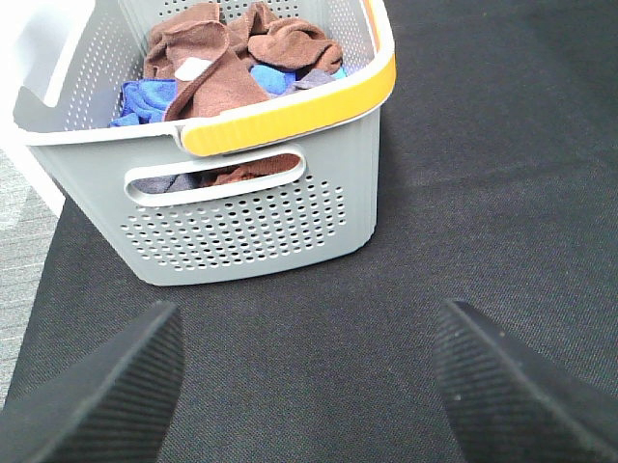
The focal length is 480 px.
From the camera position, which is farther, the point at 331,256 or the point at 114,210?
the point at 331,256

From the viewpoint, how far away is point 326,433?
0.337 metres

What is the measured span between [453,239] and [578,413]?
14.53 inches

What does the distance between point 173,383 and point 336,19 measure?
0.504m

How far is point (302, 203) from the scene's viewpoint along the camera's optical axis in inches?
13.55

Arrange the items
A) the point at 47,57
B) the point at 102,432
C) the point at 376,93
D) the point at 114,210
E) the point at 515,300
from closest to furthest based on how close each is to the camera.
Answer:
the point at 102,432, the point at 376,93, the point at 114,210, the point at 515,300, the point at 47,57

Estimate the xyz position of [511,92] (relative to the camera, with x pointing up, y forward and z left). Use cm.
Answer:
(13.5, 54.8, -23.3)

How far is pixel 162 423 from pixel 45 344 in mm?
367

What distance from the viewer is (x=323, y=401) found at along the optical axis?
35.2 centimetres

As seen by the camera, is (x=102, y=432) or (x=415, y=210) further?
(x=415, y=210)

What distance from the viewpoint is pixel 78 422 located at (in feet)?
0.226

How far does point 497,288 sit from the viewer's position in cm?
39.2

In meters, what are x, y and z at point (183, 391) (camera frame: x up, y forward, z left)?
(-0.140, 0.371, 0.095)

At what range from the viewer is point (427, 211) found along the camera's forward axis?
0.452 metres

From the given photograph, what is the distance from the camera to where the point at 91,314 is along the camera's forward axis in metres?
0.425

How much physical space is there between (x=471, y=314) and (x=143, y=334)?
0.232 feet

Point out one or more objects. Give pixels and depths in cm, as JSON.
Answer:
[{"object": "rust-brown towel", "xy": [227, 58], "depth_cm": 47.2}, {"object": "grey floor strip", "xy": [24, 231], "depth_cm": 140.4}, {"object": "blue cloth", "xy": [145, 101], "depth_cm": 49.2}, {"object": "grey perforated basket", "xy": [251, 217], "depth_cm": 34.8}]

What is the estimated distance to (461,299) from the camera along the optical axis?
39.0cm
